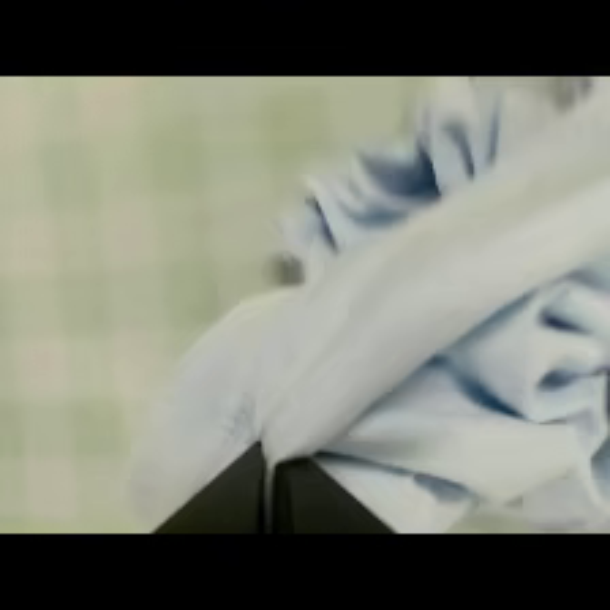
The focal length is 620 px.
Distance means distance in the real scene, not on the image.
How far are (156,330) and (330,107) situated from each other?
6.97 inches

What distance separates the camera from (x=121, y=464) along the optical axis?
417mm

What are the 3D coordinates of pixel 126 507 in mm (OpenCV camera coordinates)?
(-92, 112, 415)

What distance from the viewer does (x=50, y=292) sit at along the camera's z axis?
1.411 feet

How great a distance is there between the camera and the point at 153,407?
1.340ft

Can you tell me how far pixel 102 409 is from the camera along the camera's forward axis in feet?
1.39

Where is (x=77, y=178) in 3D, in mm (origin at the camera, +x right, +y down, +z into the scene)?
(-129, -110, 429)

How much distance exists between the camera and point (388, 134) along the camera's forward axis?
14.14 inches

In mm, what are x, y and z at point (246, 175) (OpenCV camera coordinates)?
(-12, -103, 392)

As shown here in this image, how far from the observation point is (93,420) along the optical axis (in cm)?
42.4

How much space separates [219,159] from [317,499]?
11.63 inches

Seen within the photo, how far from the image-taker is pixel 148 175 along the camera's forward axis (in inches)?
16.29

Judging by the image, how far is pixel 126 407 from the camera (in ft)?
1.37

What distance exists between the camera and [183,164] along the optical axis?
1.332ft

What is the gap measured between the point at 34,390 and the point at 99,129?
187 millimetres

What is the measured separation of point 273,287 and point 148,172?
11.8 cm

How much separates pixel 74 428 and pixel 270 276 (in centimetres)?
17.4

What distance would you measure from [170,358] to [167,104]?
167 mm
